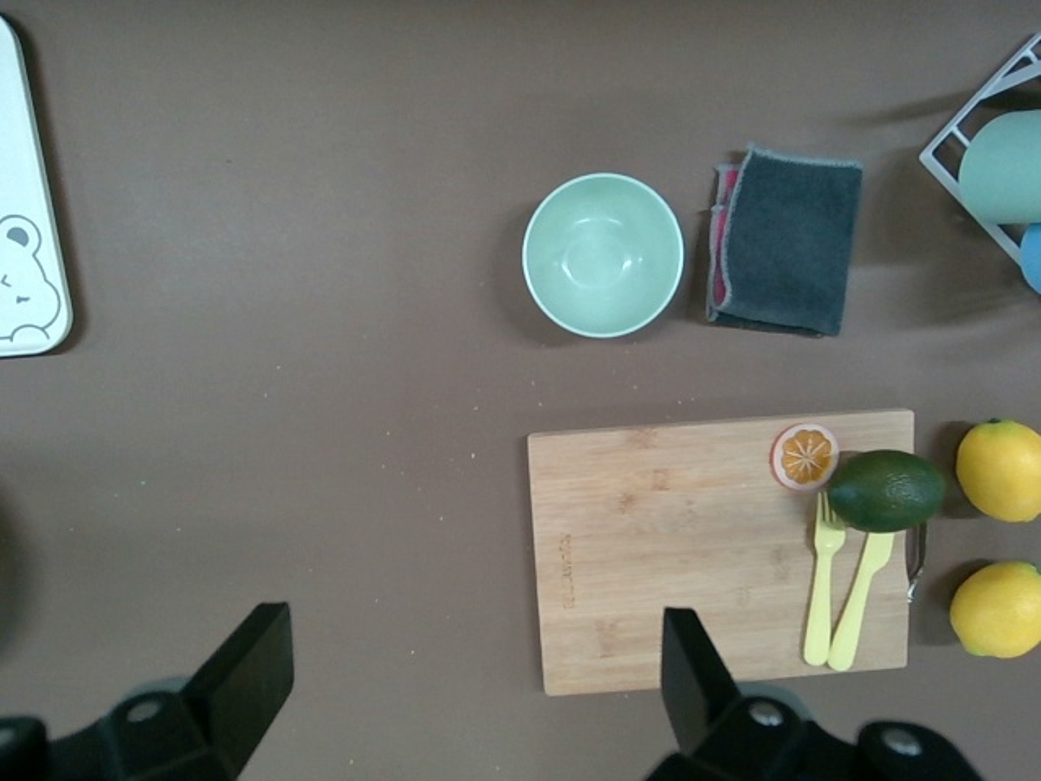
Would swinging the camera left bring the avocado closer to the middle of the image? no
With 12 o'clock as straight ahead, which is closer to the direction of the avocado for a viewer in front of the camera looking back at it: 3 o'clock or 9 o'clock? 9 o'clock
